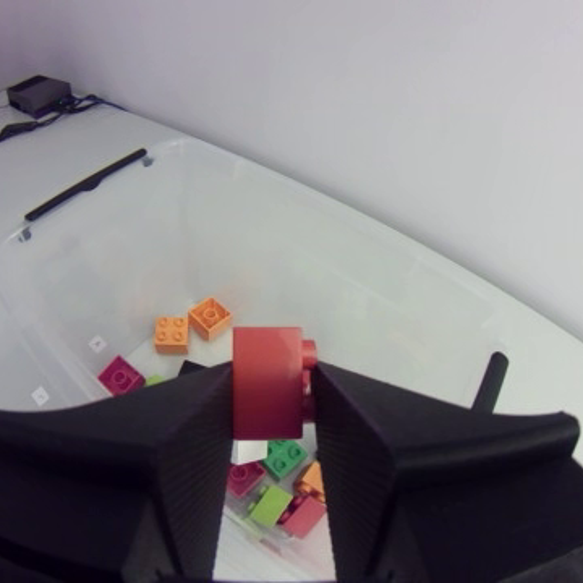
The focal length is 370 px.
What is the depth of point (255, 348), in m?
0.104
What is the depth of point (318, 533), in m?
0.227
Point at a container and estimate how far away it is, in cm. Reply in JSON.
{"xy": [102, 243], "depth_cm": 26.0}
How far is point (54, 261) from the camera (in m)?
0.227
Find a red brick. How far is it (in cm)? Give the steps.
Pixel: (271, 381)
Edge pixels: (275, 327), (275, 439)
Size in the image = 439 - 327 = 112 px
True size: about 3.3 cm
Depth = focal length * true size / size in the image = 370 * 3.3 / 112 = 10.9 cm
